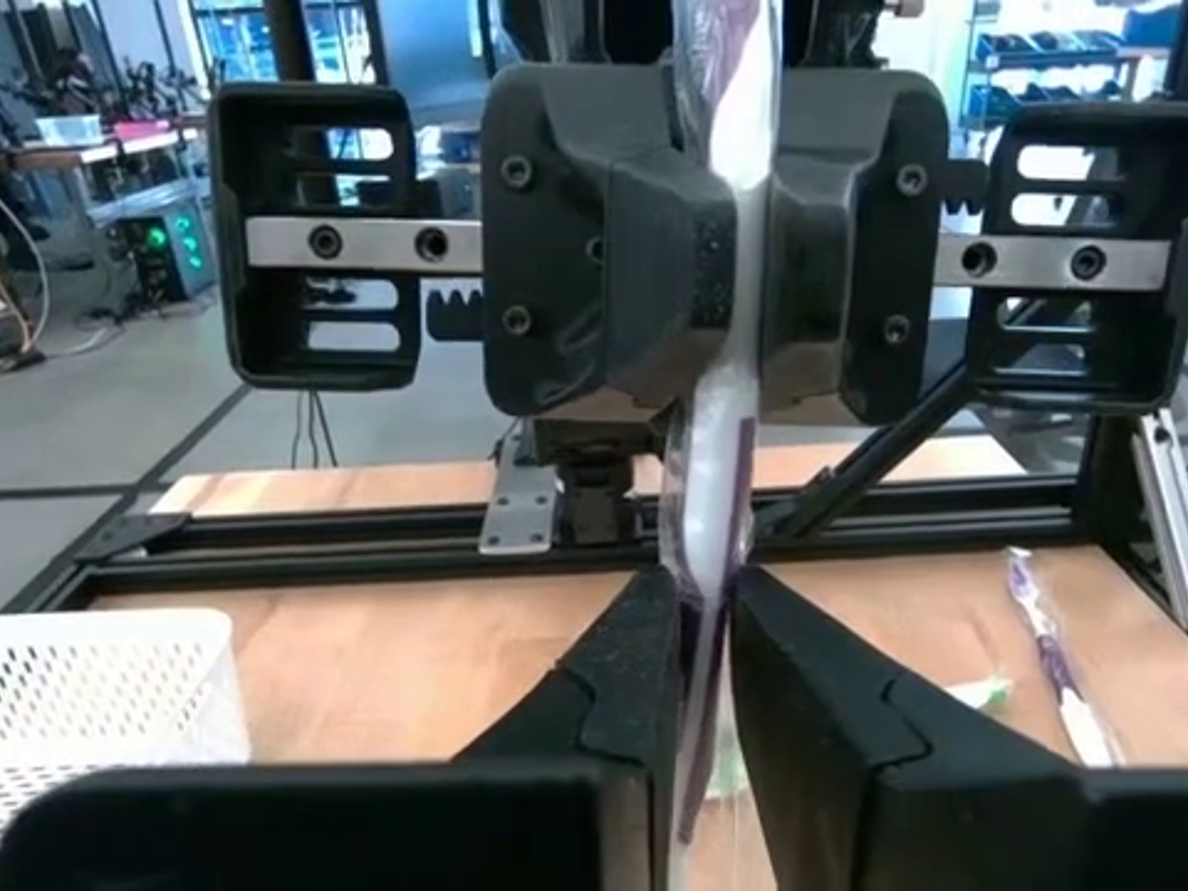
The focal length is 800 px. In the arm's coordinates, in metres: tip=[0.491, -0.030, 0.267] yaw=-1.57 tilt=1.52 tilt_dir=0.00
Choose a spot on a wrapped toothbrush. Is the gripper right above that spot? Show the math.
Wrapped toothbrush: pixel (704, 582)
Where the gripper would land: (692, 593)
Error right in the picture ~ 0.001 m
Error up in the picture ~ -0.009 m
Picture right, in the arm's axes = (cos(yaw), sin(yaw)) = (cos(-1.57), sin(-1.57)) = (0.001, -1.000)
Picture up, in the arm's axes = (-sin(yaw), cos(yaw)) = (1.000, 0.001)
Move = error right * picture right + error up * picture up = 0.001 * (0.001, -1.000) + (-0.009) * (1.000, 0.001) = (-0.009, -0.001) m
New position = tip + move = (0.491, -0.030) + (-0.009, -0.001) = (0.482, -0.031) m
Distance to move = sqrt((-0.009)**2 + (-0.001)**2) = 0.009 m
Lined up (within 0.02 m)? 0.009 < 0.02, so yes
